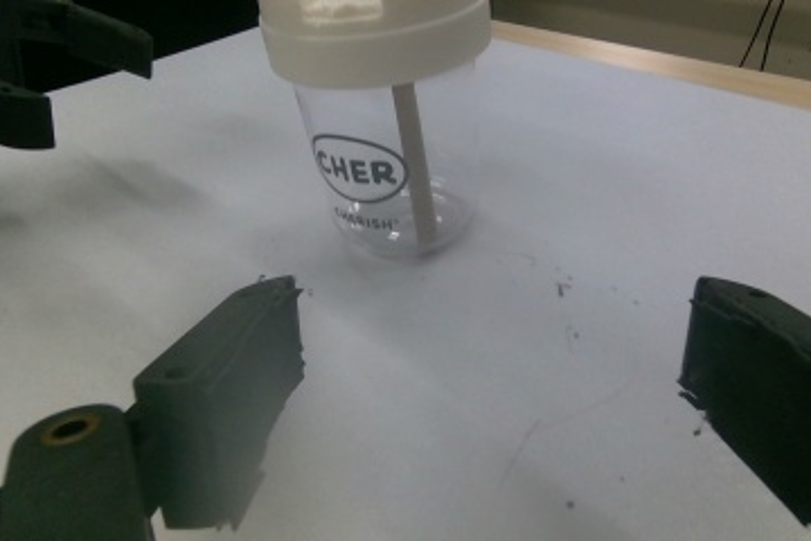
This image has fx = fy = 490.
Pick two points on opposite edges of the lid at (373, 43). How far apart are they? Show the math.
Actual size ≈ 7.4 cm
Edges: (266, 43), (487, 43)
Size in pixels = 487 - 266 = 221 px
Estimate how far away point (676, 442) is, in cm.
15.3
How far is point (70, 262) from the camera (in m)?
0.245
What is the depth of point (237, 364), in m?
0.071
